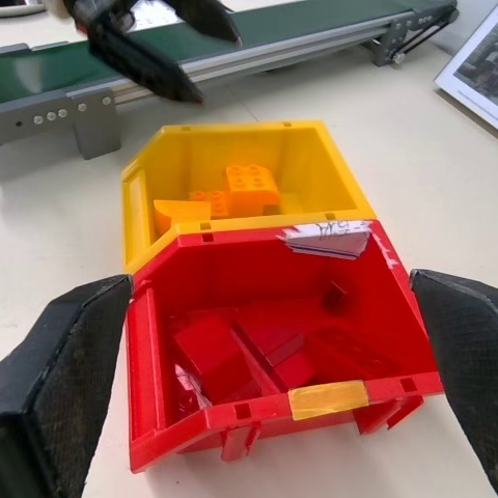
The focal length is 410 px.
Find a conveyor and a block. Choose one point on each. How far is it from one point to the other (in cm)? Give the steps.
Conveyor: pixel (0, 109), depth ~ 34.0 cm
Block: pixel (170, 212), depth ~ 32.8 cm
Gap across the image ~ 17.0 cm
Depth gap = 34.0 - 32.8 = 1.2 cm
Distance = sqrt(gap across the image**2 + depth gap**2) = sqrt(17.0**2 + 1.2**2) = 17.0 cm
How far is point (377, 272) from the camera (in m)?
0.274
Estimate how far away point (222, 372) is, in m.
0.253
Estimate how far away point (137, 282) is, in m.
0.266
